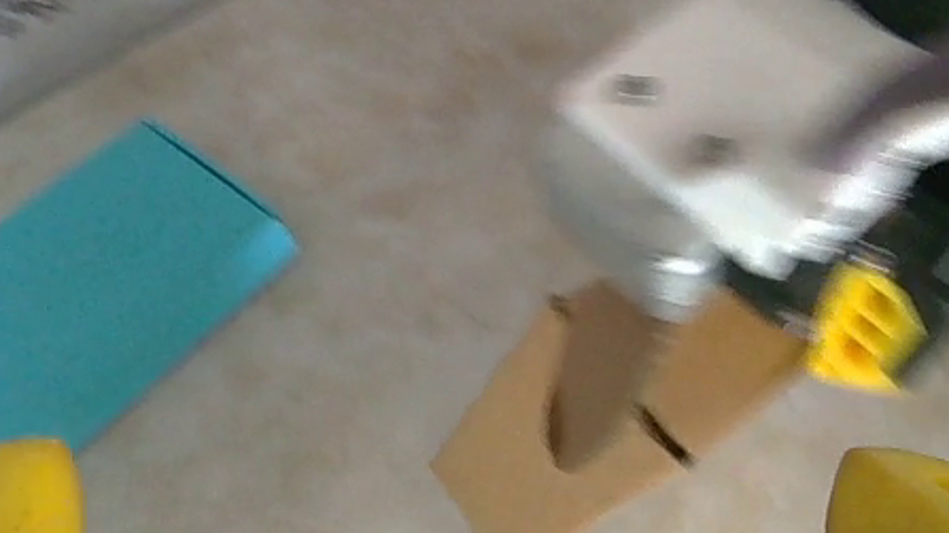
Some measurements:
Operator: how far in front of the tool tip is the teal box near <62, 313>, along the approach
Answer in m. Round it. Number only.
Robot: 0.29
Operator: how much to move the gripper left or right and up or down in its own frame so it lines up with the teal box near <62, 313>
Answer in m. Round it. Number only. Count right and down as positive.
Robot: -0.20, 0.18
